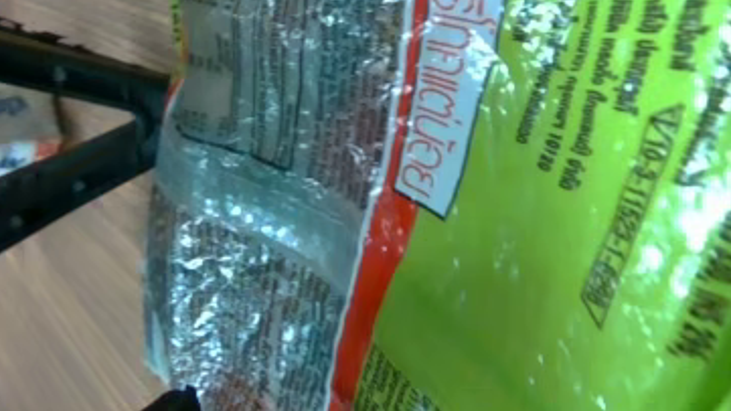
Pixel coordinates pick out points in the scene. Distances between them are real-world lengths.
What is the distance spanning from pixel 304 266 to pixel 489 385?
4.0 cm

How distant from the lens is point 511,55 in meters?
0.072

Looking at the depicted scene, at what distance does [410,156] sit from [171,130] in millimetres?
71

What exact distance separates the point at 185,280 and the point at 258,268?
27 millimetres

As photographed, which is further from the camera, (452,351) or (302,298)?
(302,298)

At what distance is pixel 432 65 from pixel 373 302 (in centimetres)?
3.3

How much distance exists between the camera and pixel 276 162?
110 millimetres

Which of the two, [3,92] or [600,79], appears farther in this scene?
[3,92]

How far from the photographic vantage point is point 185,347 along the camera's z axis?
0.450 ft

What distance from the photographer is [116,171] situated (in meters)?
0.159

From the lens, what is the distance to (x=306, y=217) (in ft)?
0.340

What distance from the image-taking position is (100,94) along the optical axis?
151 mm

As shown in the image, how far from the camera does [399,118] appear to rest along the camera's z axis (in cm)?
8.6

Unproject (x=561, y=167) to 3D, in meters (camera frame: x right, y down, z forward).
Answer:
(0.020, -0.004, 0.066)

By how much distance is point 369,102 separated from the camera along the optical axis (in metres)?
0.091

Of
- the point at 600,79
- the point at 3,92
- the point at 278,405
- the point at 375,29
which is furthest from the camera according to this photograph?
the point at 3,92

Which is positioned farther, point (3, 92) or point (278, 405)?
point (3, 92)

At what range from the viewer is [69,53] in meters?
0.147

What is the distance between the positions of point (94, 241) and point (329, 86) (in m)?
0.175

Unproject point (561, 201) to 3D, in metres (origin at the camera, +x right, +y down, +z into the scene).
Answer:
(0.020, 0.000, 0.066)

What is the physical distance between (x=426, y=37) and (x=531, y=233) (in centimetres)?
2.9

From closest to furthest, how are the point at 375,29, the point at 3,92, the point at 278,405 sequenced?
the point at 375,29, the point at 278,405, the point at 3,92

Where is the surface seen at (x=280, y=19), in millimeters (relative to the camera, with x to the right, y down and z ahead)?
(-14, -30, 106)
